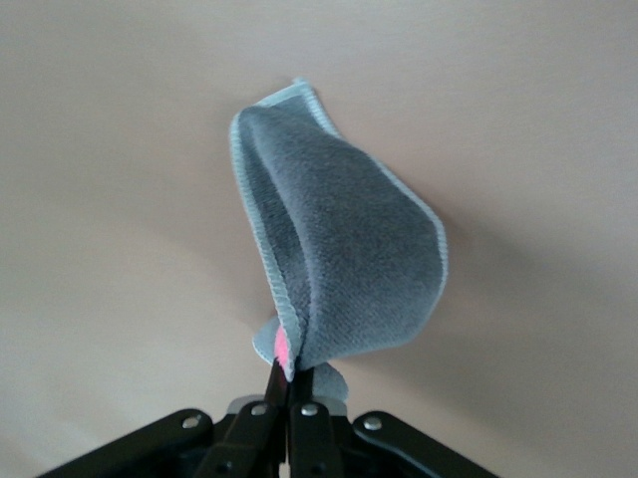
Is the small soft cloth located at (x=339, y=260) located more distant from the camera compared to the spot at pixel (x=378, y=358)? no
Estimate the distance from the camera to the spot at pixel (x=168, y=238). approx. 28cm
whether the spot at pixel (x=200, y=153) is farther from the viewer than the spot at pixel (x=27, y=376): no
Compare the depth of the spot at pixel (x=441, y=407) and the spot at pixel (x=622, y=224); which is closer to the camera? the spot at pixel (x=622, y=224)
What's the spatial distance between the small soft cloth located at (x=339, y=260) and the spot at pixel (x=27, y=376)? approx. 38cm
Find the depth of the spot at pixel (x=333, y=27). approx. 21cm
